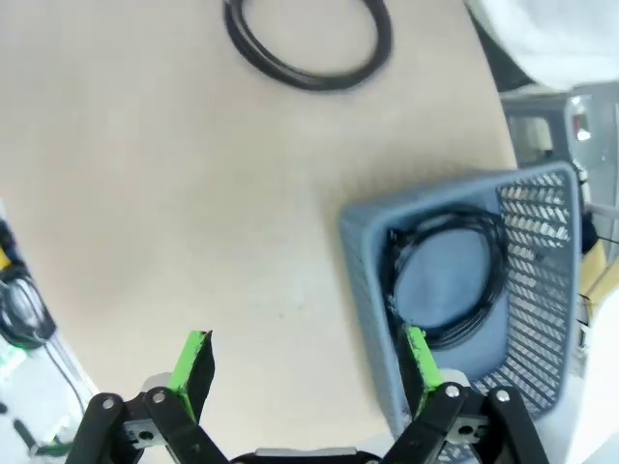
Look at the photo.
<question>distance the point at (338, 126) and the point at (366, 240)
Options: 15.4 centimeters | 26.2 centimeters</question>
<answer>15.4 centimeters</answer>
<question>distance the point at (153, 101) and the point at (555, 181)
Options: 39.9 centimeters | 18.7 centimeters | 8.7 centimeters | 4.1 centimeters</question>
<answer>39.9 centimeters</answer>
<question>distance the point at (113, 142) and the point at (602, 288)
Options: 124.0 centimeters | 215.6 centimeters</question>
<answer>215.6 centimeters</answer>
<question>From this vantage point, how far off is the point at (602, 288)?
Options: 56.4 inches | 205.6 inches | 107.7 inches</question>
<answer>56.4 inches</answer>
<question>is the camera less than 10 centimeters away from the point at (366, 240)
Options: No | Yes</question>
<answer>No</answer>
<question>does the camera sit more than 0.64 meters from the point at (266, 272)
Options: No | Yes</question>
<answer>No</answer>
